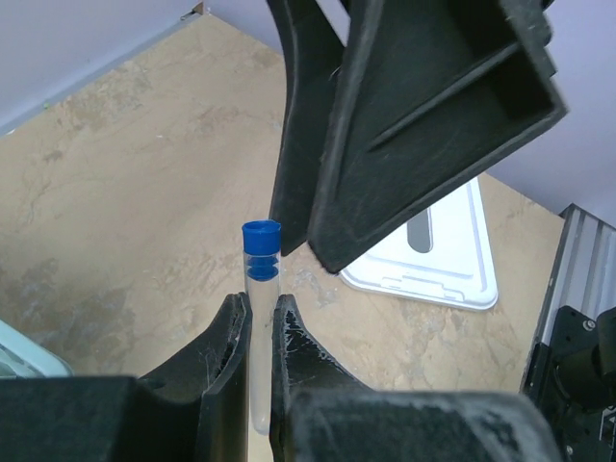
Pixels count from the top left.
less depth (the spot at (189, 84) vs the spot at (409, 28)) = the spot at (409, 28)
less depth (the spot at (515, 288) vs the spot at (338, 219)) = the spot at (338, 219)
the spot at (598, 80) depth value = 539 mm
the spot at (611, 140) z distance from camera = 581 mm
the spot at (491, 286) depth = 544 mm
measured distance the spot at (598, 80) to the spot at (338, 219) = 585 mm
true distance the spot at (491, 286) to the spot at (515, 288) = 52 mm
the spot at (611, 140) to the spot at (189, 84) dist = 610 mm
